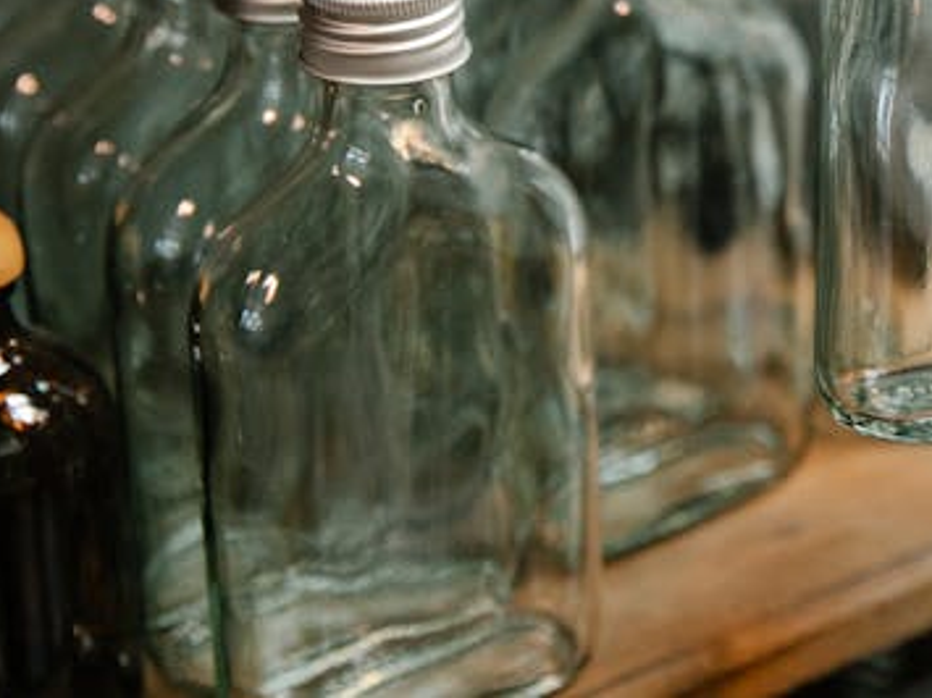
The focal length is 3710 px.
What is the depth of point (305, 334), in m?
0.720
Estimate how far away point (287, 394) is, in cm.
72.3
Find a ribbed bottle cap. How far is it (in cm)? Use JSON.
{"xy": [381, 17], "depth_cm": 68.7}
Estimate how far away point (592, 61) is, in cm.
81.1
